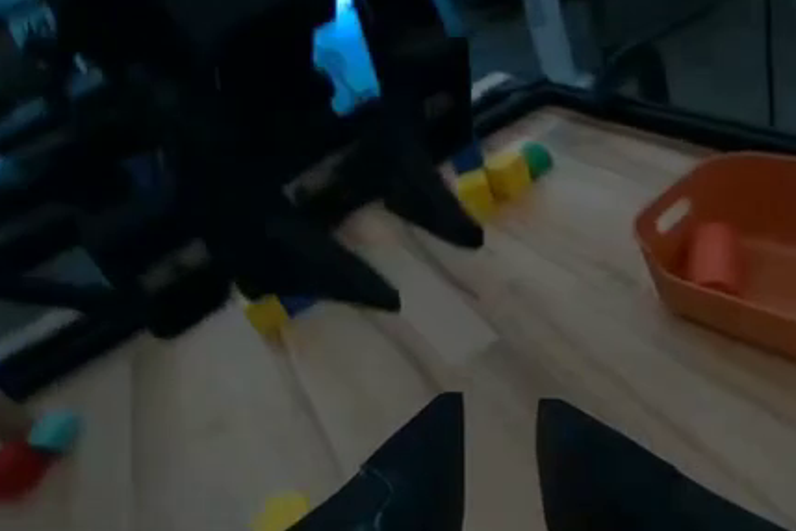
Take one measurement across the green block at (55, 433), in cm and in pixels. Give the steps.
Actual span ≈ 3.8 cm
Opposite edges: (30, 433), (78, 433)
Apparent span = 78 - 30 = 48 px
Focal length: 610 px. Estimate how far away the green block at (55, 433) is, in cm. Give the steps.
Depth = focal length * actual span / apparent span = 610 * 3.8 / 48 = 48.3 cm
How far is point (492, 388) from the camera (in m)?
0.383
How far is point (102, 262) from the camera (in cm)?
21.7
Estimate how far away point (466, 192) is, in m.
0.551
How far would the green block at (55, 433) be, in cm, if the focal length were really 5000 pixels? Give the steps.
Depth = focal length * actual span / apparent span = 5000 * 3.8 / 48 = 395.8 cm
